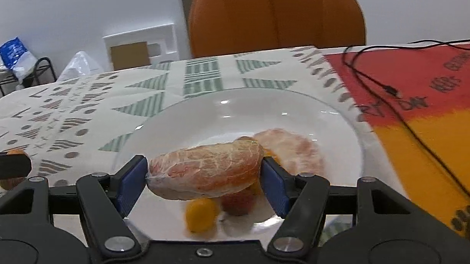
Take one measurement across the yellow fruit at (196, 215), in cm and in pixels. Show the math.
Real size ≈ 2.4 cm
Endpoints: (184, 217), (218, 213)
Size in the image = √((218 - 184)² + (217 - 213)²) = 34 px
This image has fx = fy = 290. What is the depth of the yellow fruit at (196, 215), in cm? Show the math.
Depth = focal length × real size / size in the image = 290 × 2.4 / 34 = 20.5 cm
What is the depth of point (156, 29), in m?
1.690
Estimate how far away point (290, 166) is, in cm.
21.8
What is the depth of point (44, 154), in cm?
31.2
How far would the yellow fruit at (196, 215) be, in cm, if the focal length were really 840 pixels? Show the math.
Depth = focal length × real size / size in the image = 840 × 2.4 / 34 = 59.3 cm
